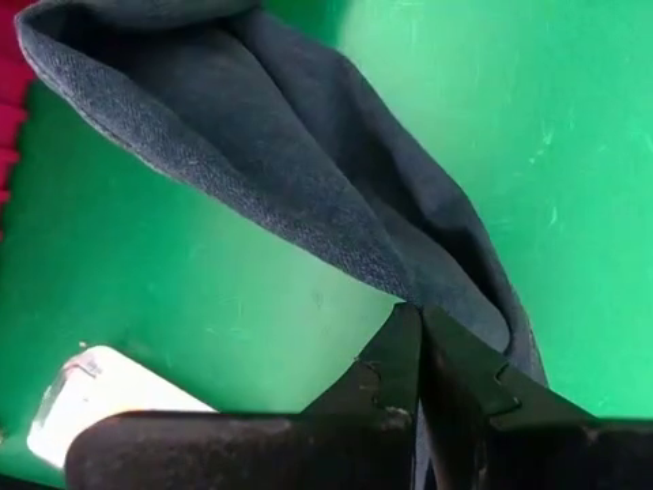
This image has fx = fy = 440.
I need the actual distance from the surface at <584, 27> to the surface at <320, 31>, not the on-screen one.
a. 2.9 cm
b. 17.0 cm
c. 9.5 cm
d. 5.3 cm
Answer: b
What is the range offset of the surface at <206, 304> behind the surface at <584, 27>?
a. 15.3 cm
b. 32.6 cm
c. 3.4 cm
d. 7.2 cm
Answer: d
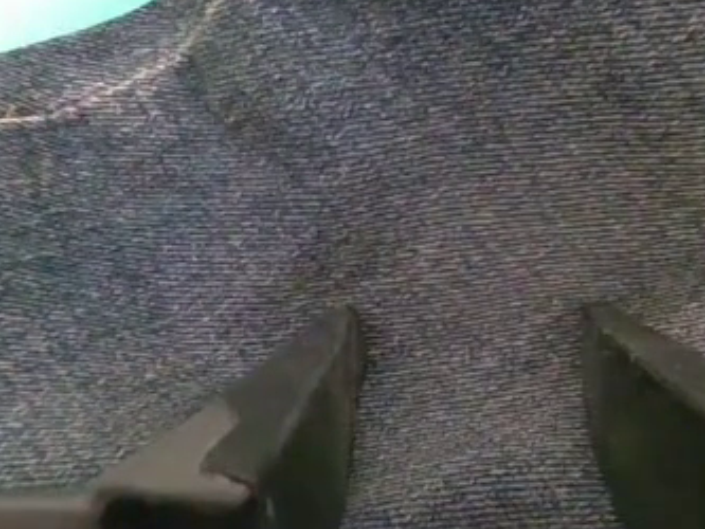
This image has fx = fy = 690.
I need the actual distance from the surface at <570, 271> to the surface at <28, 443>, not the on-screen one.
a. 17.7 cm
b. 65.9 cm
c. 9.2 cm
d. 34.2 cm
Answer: c
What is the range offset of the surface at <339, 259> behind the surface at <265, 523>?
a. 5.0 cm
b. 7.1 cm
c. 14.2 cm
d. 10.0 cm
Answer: a
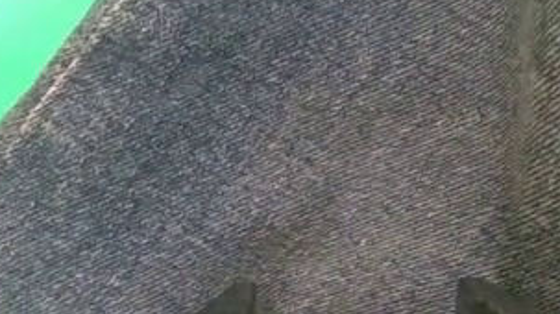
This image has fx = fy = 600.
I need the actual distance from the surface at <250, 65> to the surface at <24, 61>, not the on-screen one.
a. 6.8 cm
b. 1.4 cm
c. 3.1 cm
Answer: a
